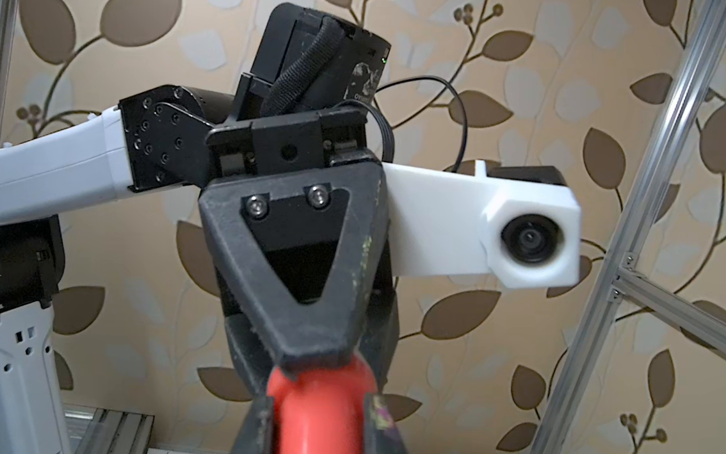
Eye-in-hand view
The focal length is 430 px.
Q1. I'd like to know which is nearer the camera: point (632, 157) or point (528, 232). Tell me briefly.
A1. Comparing point (632, 157) with point (528, 232), the nearer to the camera is point (528, 232).

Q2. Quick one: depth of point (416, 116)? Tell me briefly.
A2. Seen from the camera, point (416, 116) lies at a depth of 68.3 cm.

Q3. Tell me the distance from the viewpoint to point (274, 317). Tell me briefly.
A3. The distance from the camera to point (274, 317) is 10.9 cm.

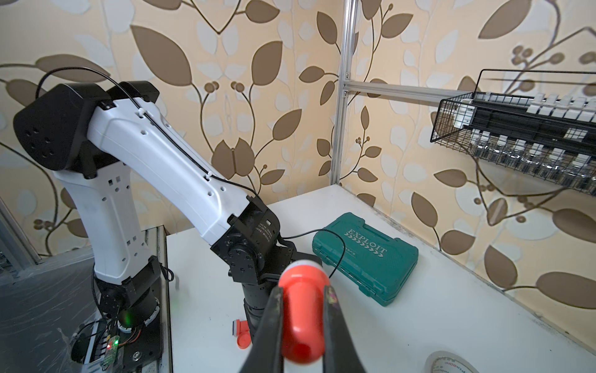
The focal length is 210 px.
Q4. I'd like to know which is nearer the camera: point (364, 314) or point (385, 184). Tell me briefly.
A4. Comparing point (364, 314) with point (385, 184), the nearer to the camera is point (364, 314).

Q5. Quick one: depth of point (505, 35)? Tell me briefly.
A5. Seen from the camera, point (505, 35) lies at a depth of 44.0 cm.

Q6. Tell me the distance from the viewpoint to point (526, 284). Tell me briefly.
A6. The distance from the camera to point (526, 284) is 49.2 cm.

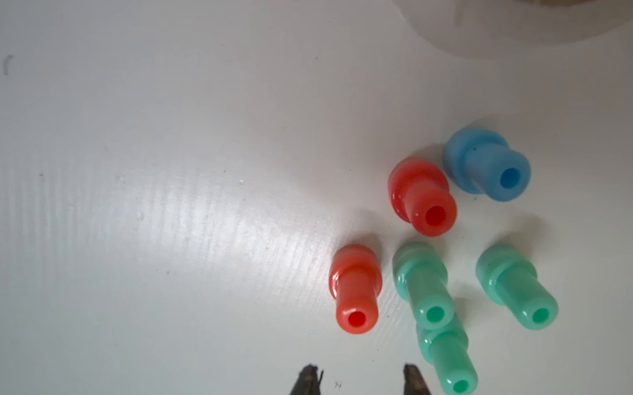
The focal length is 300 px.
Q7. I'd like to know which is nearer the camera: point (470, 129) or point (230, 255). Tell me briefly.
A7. Comparing point (470, 129) with point (230, 255), the nearer to the camera is point (470, 129).

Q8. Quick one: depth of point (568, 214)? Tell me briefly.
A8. Seen from the camera, point (568, 214) lies at a depth of 14.3 cm.

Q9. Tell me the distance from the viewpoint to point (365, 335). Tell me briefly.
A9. The distance from the camera to point (365, 335) is 16.8 cm.

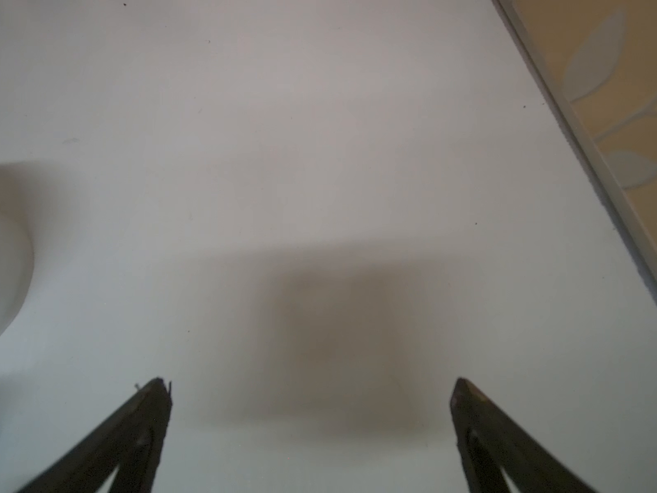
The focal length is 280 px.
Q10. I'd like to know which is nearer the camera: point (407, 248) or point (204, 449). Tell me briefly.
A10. Comparing point (407, 248) with point (204, 449), the nearer to the camera is point (204, 449).

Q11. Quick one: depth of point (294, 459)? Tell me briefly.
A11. Seen from the camera, point (294, 459) lies at a depth of 14.2 cm.

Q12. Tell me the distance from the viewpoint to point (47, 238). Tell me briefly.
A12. The distance from the camera to point (47, 238) is 16.9 cm.

